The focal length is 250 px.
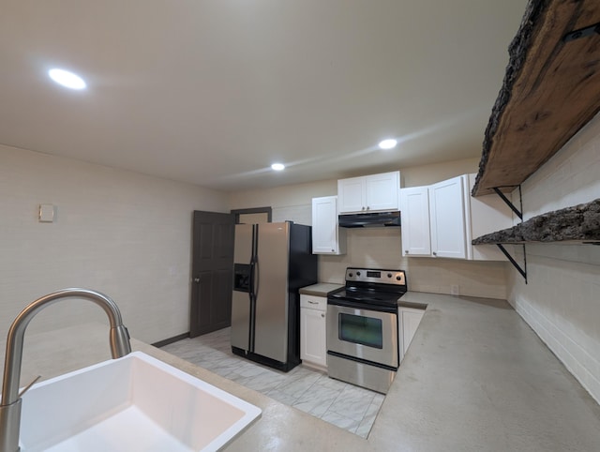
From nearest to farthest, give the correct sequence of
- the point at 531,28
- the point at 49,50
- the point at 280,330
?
1. the point at 531,28
2. the point at 49,50
3. the point at 280,330

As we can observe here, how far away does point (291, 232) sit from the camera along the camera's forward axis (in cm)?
306

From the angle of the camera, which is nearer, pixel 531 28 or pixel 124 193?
pixel 531 28

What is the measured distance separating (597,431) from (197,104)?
7.59ft

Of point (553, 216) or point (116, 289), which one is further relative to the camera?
point (116, 289)

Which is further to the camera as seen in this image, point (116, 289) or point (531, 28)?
point (116, 289)

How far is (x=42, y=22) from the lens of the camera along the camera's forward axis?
1093 mm

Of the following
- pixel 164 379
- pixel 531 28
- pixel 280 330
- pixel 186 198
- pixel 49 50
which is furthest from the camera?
pixel 186 198

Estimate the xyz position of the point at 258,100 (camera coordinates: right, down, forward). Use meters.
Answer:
(-0.28, -0.83, 1.67)

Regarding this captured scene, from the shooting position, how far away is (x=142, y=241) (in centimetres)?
342

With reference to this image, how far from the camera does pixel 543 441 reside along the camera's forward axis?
688 mm

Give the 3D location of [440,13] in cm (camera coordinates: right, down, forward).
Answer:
(58, -88, 105)

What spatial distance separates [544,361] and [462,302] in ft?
4.30

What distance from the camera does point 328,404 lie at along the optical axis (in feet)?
7.64

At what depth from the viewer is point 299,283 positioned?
10.5 ft

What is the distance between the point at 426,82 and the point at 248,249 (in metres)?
2.55

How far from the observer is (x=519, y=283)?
73.7 inches

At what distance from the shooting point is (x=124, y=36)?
1.17 meters

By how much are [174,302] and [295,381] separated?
2135 mm

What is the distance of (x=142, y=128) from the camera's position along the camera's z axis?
2062 millimetres

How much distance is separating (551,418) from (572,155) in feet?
3.05

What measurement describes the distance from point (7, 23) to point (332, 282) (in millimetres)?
3415

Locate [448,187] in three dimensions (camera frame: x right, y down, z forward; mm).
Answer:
(1398, -366, 2381)
